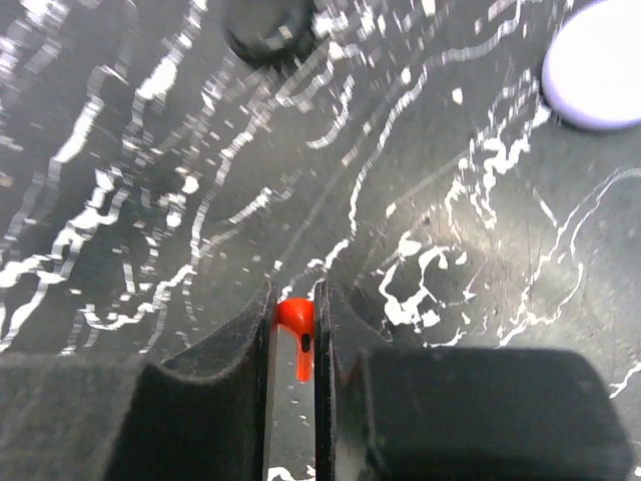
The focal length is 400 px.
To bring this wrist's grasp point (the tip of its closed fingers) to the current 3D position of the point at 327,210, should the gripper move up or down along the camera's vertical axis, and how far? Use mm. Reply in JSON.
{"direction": "up", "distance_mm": 33}

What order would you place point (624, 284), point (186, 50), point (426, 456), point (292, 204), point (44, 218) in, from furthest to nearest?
point (44, 218), point (186, 50), point (292, 204), point (624, 284), point (426, 456)

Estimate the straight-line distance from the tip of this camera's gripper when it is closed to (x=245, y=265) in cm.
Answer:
6.7

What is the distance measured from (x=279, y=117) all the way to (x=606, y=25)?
0.473ft

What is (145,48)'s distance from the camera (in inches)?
9.32

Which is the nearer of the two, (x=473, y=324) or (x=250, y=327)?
(x=250, y=327)

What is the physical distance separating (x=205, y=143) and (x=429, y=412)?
0.704 ft

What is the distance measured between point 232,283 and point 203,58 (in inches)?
5.09

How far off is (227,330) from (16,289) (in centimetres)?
24.0

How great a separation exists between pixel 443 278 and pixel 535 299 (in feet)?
0.13

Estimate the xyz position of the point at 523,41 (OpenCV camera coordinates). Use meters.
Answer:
(0.091, -0.091, 0.176)

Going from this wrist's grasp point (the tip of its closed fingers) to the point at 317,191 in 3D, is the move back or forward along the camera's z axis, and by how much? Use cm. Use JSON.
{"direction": "forward", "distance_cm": 5.0}

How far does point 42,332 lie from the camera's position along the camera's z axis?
24.7 centimetres

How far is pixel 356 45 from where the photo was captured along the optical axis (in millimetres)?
198

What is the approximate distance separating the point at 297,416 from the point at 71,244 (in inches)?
6.90

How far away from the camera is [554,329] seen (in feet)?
0.54

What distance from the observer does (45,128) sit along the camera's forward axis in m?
0.26

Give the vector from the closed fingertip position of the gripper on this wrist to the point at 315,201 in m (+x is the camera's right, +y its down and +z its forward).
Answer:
(0.005, -0.038, 0.050)

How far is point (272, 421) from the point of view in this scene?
86 mm

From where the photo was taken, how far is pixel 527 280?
0.557 ft

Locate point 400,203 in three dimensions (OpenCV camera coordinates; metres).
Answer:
(0.037, -0.019, 0.187)

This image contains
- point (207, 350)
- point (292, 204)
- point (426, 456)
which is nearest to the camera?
point (426, 456)

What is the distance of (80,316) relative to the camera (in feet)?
0.78

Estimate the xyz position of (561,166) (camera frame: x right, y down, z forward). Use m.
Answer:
(0.104, -0.033, 0.168)

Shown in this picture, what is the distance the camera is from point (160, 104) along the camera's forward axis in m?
0.23

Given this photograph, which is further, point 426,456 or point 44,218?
point 44,218

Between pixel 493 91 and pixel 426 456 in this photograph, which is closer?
pixel 426 456
